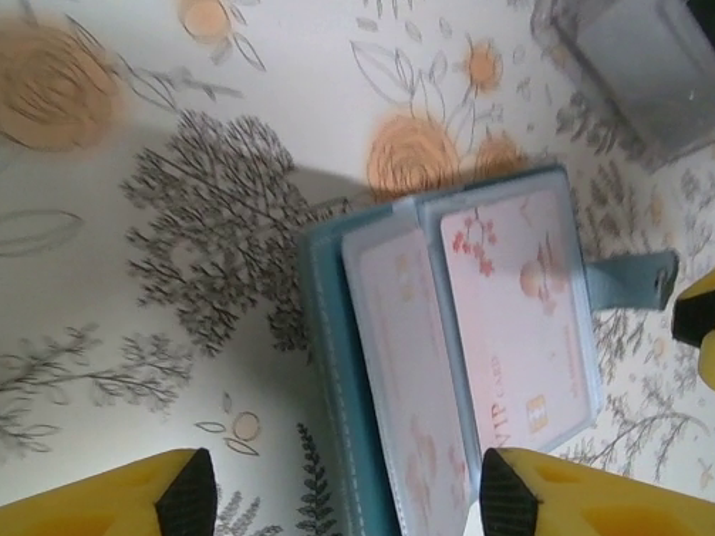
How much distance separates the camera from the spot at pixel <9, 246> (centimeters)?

about 10.8 cm

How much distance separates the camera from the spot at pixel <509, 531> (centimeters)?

about 8.0 cm

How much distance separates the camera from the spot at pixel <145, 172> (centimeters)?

about 12.5 cm

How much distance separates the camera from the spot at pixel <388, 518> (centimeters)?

about 12.1 cm

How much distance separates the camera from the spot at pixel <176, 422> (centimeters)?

about 12.8 cm

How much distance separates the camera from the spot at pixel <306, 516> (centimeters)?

about 14.9 cm

